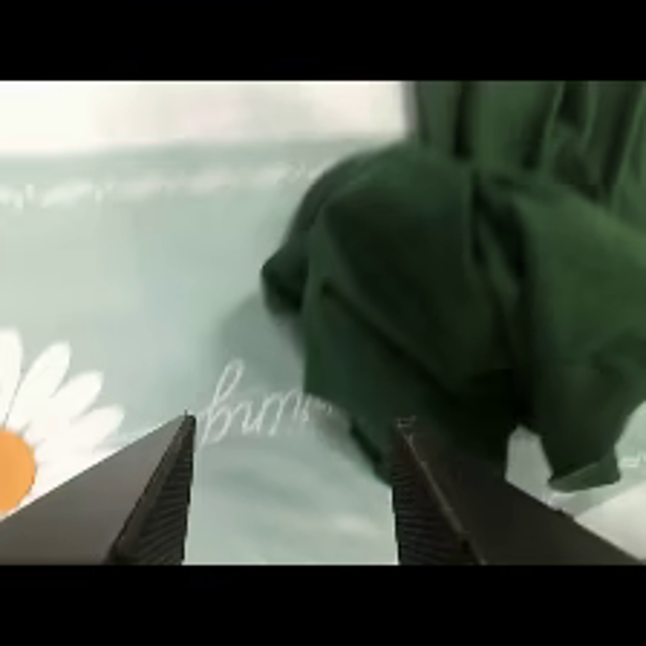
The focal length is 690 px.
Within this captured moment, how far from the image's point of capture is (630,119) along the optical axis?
0.48 metres

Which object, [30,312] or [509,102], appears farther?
[509,102]

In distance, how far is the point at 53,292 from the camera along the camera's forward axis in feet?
0.98

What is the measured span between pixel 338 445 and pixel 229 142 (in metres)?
0.17

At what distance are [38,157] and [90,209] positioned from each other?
0.03m

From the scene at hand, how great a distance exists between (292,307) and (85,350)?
0.11 metres

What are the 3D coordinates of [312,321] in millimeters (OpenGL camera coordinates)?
(6, 6, -355)

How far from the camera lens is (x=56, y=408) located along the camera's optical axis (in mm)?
295

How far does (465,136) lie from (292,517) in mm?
247

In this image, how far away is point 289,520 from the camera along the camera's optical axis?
13.81 inches

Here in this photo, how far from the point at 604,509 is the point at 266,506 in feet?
0.87

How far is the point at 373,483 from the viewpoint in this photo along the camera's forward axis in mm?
378

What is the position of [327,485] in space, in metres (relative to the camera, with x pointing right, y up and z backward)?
(0.014, -0.080, -0.363)

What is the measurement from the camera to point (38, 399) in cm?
29.2

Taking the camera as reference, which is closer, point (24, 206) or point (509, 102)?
point (24, 206)

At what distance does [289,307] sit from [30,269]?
127 mm

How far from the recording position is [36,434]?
11.43 inches

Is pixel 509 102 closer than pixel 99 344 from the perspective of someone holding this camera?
No

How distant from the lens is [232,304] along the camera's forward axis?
0.34 m

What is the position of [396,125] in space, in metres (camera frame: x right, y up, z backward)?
(0.055, 0.121, -0.400)

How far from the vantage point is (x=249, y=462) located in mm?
341
